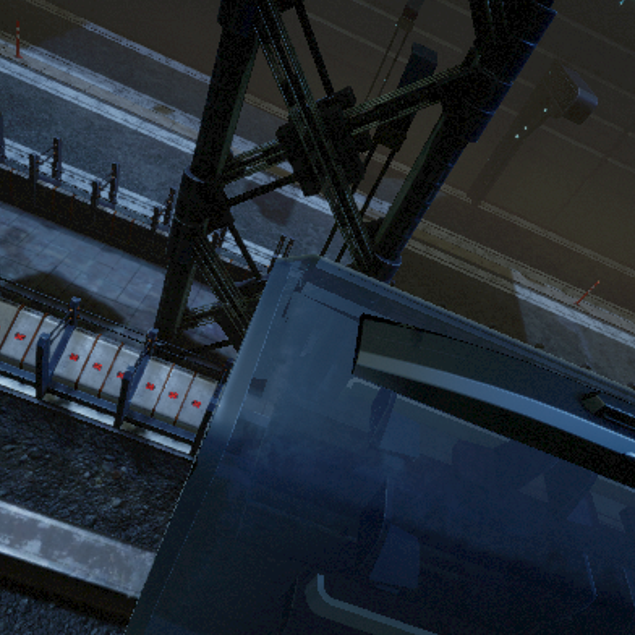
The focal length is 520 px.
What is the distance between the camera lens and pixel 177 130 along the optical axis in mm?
14906

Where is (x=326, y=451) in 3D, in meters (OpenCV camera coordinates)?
(0.08, 1.28, 4.87)

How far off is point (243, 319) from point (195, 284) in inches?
128

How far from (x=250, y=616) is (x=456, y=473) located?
2.63m

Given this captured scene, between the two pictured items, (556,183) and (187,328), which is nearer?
(187,328)

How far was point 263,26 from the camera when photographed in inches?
210

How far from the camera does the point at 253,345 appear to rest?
330 cm

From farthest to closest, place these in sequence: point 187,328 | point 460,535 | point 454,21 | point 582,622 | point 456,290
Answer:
point 454,21 → point 456,290 → point 187,328 → point 460,535 → point 582,622

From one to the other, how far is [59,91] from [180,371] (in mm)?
10363

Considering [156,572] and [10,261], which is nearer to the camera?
[156,572]

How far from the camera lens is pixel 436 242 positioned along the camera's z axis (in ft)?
52.5

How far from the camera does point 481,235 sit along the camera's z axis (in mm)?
17630

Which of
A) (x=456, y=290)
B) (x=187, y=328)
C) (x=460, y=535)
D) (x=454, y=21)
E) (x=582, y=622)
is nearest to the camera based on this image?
(x=582, y=622)

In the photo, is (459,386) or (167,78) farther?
(167,78)

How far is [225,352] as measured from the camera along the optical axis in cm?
960

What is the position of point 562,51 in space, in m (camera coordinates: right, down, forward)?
(7.50, -8.12, 16.58)

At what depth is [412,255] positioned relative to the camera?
1491 cm

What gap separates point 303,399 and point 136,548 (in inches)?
131

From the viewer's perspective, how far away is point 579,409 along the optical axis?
3401 mm

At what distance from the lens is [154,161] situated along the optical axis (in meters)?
13.4

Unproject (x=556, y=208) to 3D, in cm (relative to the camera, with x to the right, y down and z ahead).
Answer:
(886, -401, 1980)

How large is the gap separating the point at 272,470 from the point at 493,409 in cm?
218

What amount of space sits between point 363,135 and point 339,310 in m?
2.33
